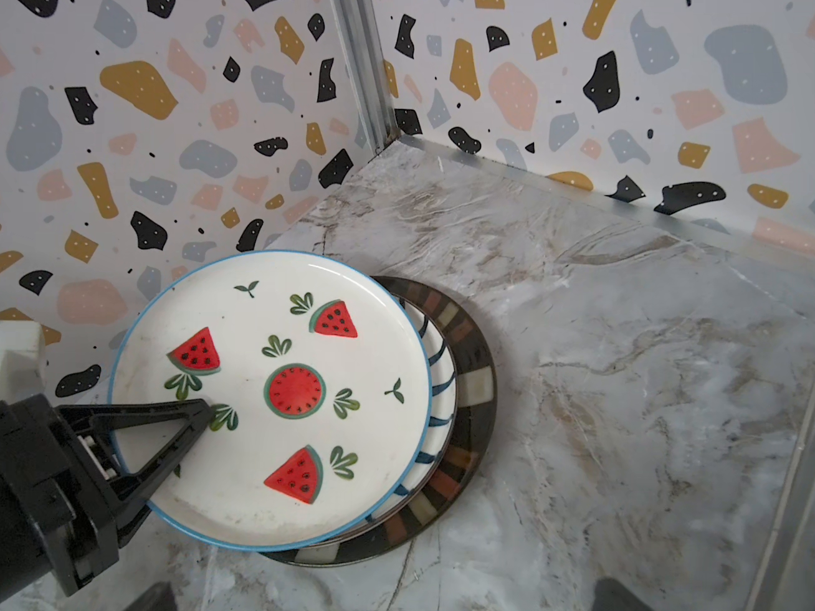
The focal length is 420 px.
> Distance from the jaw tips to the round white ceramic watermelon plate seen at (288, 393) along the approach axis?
Approximately 19.4 centimeters.
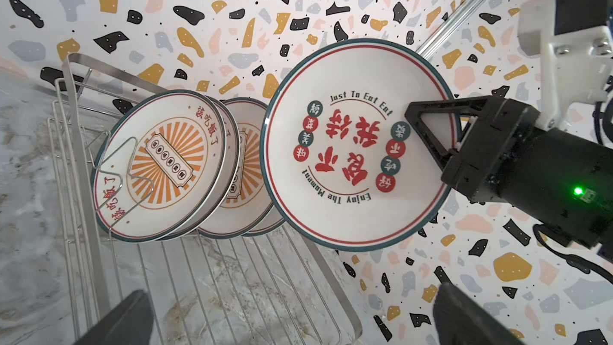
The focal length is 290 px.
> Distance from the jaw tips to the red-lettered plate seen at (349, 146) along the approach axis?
Approximately 20.1 centimeters.
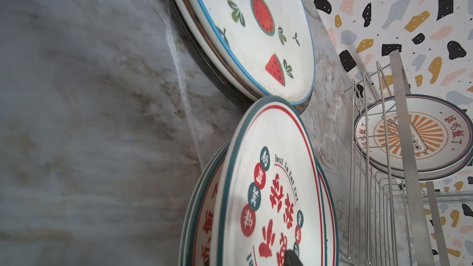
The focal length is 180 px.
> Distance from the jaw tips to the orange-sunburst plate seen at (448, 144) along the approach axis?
Approximately 22.6 centimeters.
